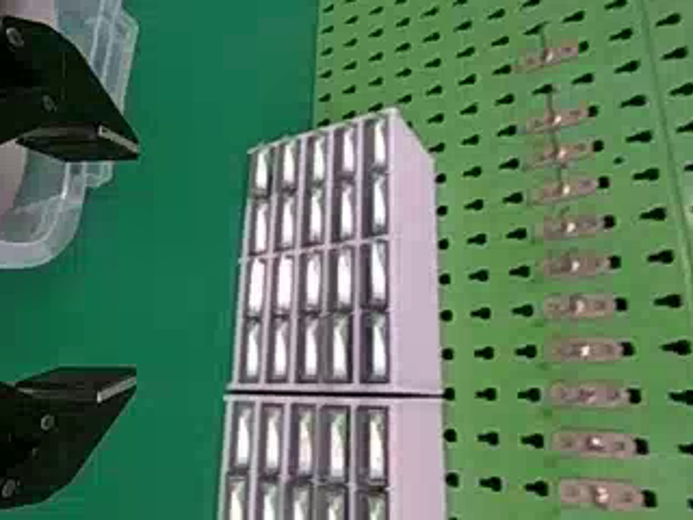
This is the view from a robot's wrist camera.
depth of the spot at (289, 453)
About 19.5 in from the camera.
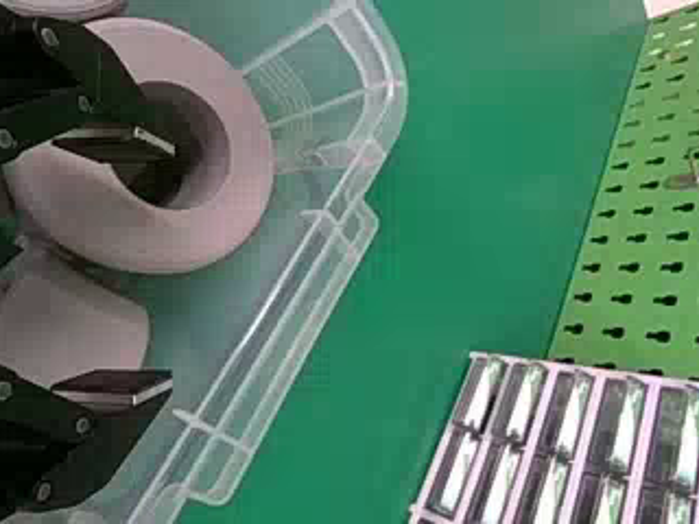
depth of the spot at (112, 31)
About 7.3 in from the camera.
